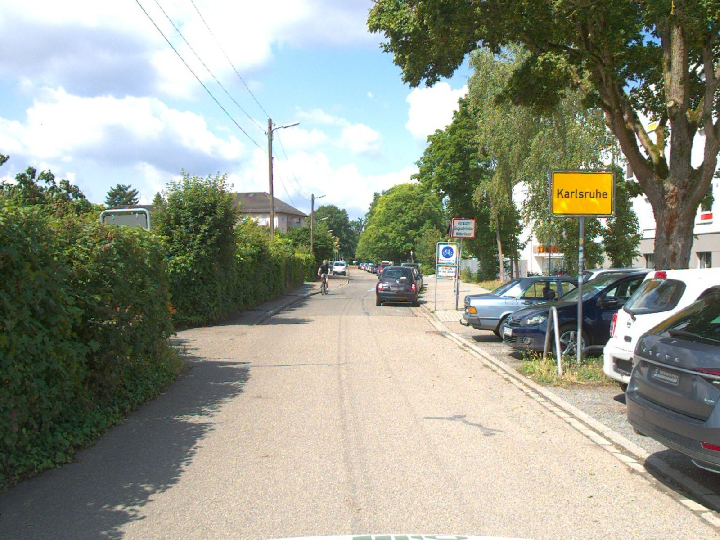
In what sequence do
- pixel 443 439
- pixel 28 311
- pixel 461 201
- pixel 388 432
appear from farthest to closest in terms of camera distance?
pixel 461 201 → pixel 388 432 → pixel 443 439 → pixel 28 311

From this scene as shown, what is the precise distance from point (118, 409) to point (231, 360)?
4.49 meters

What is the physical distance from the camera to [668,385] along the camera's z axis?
500 centimetres

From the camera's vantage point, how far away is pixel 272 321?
20.3 meters

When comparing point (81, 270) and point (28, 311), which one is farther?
point (81, 270)

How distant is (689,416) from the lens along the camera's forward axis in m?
4.71

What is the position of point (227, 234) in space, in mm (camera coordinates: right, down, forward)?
(-3398, -865, 18638)

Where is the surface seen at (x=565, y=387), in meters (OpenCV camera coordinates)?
(2.75, 1.50, 9.68)

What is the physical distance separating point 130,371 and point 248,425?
1.68 metres

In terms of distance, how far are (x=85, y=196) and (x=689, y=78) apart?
977 cm

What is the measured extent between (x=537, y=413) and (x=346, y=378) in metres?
3.03

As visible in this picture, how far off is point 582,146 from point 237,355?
15085 mm

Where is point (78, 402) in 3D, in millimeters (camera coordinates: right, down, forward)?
(-2565, 1146, 6669)

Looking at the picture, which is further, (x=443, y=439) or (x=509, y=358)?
(x=509, y=358)

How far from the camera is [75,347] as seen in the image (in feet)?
20.0

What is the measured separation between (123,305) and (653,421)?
528 cm

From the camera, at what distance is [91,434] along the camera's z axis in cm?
622

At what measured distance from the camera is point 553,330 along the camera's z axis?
1189cm

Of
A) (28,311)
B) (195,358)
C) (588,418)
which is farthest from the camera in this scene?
(195,358)

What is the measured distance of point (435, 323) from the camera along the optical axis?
66.3 ft

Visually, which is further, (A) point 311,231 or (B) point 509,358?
(A) point 311,231

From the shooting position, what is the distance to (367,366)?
1142cm

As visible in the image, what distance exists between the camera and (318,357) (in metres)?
12.3
